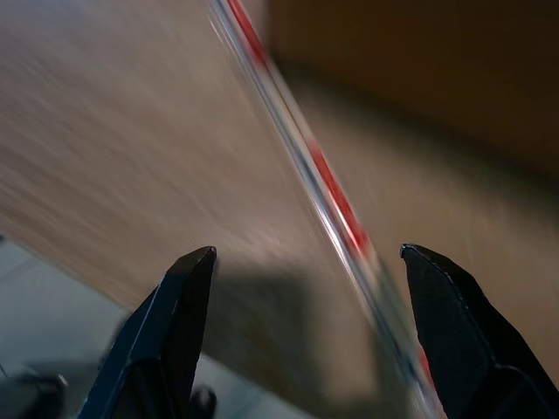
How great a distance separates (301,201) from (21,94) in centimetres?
11.7

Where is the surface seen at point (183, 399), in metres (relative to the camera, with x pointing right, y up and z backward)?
(-0.021, -0.043, -0.077)

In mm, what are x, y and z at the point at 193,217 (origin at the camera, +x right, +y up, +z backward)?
(-33, -5, -136)

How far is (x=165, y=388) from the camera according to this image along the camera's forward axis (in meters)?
0.067

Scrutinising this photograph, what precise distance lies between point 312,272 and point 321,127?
0.063 m

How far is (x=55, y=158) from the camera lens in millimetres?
134

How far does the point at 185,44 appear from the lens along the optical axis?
6.01 inches

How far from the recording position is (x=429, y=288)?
0.300ft

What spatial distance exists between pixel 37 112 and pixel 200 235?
0.262ft

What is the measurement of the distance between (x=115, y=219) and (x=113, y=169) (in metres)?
0.020

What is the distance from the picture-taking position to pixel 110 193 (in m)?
0.134

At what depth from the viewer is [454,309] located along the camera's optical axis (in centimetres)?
7.8

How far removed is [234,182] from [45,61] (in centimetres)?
9.1

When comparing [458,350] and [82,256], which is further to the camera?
[82,256]

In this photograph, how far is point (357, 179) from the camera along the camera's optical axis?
148 mm

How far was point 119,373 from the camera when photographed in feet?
0.203

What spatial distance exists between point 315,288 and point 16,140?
12.6 centimetres

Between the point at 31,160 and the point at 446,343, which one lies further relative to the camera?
the point at 31,160

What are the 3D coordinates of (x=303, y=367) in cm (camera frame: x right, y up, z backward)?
(0.8, -5.6, -12.3)

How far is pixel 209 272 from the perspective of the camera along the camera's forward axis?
0.333 feet
